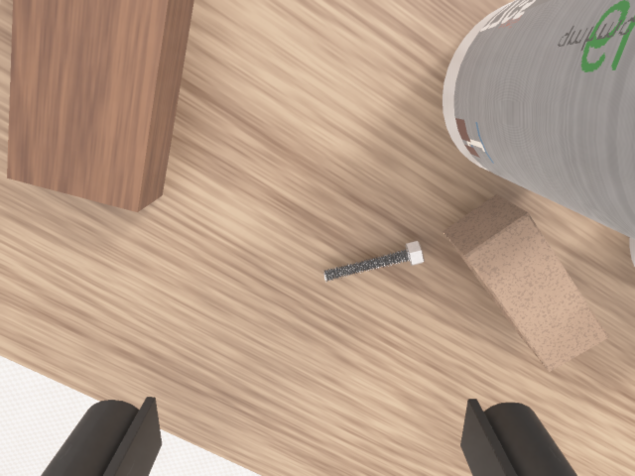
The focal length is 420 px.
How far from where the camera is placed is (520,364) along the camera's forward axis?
20.6 cm

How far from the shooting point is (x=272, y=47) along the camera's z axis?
0.520ft

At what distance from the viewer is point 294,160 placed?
0.567 feet

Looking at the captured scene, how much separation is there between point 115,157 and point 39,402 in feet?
4.845

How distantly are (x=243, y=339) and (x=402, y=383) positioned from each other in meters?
0.083

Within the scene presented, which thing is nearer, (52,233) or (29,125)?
(29,125)

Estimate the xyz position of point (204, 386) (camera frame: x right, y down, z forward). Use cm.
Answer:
(-5.7, 7.5, 21.1)

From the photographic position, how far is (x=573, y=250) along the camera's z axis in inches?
7.33

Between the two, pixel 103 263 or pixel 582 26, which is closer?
pixel 582 26

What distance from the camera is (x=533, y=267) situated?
0.513 feet

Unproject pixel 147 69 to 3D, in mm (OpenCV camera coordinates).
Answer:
(-56, -56, 137)

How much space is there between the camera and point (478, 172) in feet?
0.572

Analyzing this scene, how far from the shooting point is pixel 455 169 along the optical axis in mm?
174

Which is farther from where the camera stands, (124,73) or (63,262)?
(63,262)

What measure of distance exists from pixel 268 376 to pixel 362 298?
63mm

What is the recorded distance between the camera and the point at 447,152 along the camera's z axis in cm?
17.2

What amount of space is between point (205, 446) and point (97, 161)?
0.161 m
